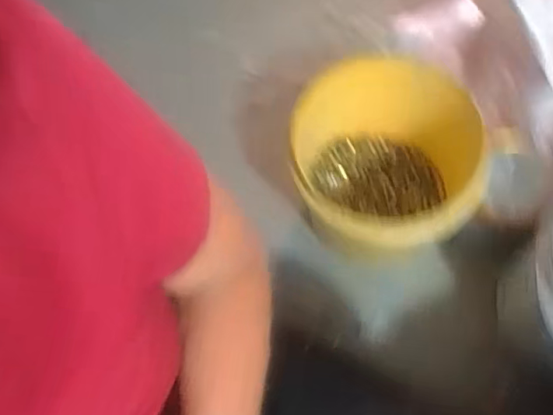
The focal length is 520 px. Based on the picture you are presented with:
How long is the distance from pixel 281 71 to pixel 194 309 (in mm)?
810

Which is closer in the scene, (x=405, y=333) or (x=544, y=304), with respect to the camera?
(x=544, y=304)

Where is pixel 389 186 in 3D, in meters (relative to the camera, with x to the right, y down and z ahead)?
(0.203, -0.039, 0.924)

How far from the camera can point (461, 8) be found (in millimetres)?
1049

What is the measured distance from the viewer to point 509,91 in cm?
85.6

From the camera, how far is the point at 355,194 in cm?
92.4

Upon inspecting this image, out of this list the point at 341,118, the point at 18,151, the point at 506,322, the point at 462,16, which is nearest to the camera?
the point at 18,151

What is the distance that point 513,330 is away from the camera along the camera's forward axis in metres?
0.755

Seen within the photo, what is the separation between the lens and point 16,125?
7.85 inches

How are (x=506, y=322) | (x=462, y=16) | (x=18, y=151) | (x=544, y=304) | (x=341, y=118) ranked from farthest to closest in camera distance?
(x=462, y=16)
(x=341, y=118)
(x=506, y=322)
(x=544, y=304)
(x=18, y=151)

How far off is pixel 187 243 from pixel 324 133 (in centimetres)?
60.6

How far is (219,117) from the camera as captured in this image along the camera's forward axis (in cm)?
110.7

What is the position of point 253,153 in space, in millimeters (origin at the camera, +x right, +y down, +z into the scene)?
(-46, -113, 1089)

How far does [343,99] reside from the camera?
2.718 ft

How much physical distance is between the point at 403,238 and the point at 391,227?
23mm

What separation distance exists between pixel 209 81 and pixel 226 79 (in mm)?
39

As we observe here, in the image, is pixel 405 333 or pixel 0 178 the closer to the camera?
pixel 0 178

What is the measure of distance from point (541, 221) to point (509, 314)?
17.8 centimetres

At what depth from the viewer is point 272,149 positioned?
1.078 m

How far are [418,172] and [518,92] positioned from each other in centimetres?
21.1

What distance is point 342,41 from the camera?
115.9 centimetres

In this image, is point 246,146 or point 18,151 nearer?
point 18,151

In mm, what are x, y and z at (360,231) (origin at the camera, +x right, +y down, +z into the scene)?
(111, 31, 680)
